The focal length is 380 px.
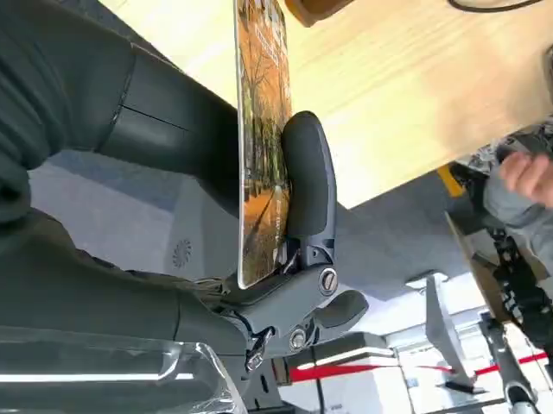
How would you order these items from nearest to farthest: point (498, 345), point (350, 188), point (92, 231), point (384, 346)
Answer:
point (350, 188)
point (498, 345)
point (92, 231)
point (384, 346)

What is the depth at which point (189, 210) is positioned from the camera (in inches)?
48.19

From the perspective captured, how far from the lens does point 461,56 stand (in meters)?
0.376

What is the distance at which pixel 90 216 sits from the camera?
1.841 metres

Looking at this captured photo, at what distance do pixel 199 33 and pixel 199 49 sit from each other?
16 mm

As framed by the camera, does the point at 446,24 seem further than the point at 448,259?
No

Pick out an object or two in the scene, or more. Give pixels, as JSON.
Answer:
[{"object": "thin card", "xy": [260, 139]}]

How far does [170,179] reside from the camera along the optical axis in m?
1.677

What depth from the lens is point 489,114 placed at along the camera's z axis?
457 millimetres

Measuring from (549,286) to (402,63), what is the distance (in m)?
1.650

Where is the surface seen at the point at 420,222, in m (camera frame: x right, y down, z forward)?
(0.943, 0.099, 2.411)

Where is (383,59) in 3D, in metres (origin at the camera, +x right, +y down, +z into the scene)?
(0.107, -0.148, 0.370)

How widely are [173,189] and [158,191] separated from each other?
0.217 feet

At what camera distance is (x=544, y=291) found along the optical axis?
1.485 meters

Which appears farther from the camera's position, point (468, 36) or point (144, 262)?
point (144, 262)

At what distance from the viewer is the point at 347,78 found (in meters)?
0.386

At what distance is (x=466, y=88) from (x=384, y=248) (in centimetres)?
236.0

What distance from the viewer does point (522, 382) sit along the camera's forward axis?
1.405 m
